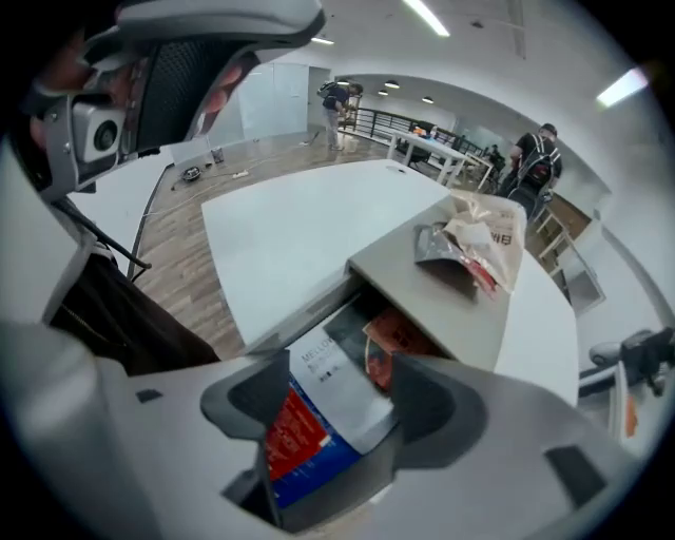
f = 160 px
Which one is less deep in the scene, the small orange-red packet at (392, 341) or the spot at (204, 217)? the small orange-red packet at (392, 341)
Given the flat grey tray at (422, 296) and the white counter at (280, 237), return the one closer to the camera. the flat grey tray
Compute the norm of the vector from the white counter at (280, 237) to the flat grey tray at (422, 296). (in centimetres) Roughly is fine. 18 centimetres
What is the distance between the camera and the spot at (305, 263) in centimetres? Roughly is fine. 18 centimetres
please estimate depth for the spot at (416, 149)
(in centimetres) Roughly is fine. 198 centimetres
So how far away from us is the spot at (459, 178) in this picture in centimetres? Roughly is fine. 292 centimetres
